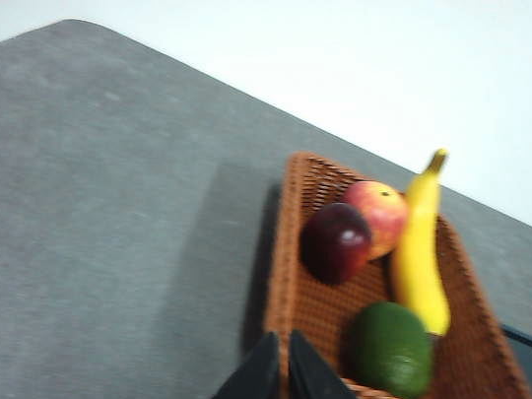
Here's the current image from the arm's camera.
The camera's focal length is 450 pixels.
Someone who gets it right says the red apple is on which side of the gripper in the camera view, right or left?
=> Right
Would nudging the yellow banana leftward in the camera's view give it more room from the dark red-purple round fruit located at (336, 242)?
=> No
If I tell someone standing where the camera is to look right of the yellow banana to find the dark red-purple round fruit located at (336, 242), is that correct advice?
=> No
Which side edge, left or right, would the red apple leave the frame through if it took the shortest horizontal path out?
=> Right
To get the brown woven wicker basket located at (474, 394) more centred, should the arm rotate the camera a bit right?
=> Yes
